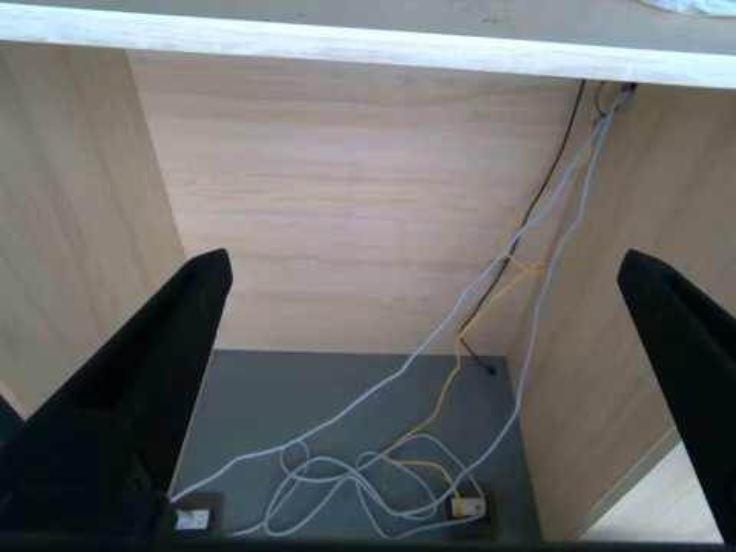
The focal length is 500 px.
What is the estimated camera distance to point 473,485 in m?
1.075

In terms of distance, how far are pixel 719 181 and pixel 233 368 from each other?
40.63 inches

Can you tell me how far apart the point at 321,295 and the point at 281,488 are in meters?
0.410

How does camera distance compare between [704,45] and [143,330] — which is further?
[704,45]

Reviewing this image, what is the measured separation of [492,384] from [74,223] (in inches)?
36.69

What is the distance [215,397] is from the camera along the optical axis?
3.895 ft

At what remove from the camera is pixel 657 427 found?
0.674 m

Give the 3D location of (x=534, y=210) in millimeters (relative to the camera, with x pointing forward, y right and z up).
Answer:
(962, 316, 121)

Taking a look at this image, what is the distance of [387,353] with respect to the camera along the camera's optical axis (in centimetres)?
127.9

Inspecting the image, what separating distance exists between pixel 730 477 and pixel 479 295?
1056 millimetres

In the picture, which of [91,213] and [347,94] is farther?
[347,94]

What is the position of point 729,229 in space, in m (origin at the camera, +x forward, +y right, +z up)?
(0.562, 0.408, 0.053)

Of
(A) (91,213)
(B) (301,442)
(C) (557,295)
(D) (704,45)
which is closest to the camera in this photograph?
(D) (704,45)

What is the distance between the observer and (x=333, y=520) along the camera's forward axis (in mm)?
1037

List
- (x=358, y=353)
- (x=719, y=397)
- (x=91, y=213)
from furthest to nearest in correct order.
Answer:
(x=358, y=353)
(x=91, y=213)
(x=719, y=397)

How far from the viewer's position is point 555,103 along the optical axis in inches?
32.48

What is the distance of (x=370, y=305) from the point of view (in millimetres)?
1163

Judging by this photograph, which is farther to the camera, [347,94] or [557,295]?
[557,295]

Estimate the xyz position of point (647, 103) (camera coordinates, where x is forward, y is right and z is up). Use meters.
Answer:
(0.720, 0.400, 0.245)

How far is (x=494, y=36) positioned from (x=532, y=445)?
101.1 cm

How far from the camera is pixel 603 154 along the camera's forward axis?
0.831m

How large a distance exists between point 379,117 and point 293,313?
1.687 feet

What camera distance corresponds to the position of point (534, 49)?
0.800 feet
